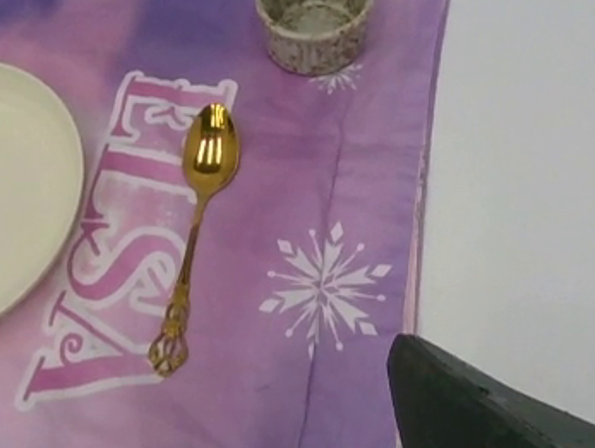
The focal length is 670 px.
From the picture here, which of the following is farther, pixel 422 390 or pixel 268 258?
pixel 268 258

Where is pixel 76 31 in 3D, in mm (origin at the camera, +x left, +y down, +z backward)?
(158, -138, -471)

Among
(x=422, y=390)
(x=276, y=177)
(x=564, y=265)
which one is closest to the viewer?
(x=422, y=390)

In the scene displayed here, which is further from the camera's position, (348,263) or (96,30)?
(96,30)

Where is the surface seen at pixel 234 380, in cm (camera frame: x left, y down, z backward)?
(3.3, 8.2, -34.8)

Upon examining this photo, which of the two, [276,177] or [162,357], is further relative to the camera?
[276,177]

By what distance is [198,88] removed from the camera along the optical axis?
0.441m

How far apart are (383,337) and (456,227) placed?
0.079 meters

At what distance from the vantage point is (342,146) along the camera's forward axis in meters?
0.415

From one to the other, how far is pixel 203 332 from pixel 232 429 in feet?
0.182

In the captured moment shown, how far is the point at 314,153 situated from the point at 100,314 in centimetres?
15.9

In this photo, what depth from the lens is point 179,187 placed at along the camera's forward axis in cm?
40.0

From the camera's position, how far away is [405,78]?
43.9 cm

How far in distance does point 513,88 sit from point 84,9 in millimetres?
299

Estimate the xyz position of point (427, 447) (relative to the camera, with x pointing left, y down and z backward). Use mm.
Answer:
(-24, 42, -129)

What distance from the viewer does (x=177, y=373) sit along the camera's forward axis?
35.1 cm

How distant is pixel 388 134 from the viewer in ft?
1.373

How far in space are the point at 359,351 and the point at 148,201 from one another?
151mm

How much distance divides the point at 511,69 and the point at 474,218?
0.110m

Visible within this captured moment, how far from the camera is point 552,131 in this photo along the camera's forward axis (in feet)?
1.372

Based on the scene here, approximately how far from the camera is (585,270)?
1.233 ft

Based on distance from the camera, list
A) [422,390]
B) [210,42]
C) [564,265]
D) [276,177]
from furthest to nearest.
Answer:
[210,42]
[276,177]
[564,265]
[422,390]

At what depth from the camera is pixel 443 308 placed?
367 millimetres
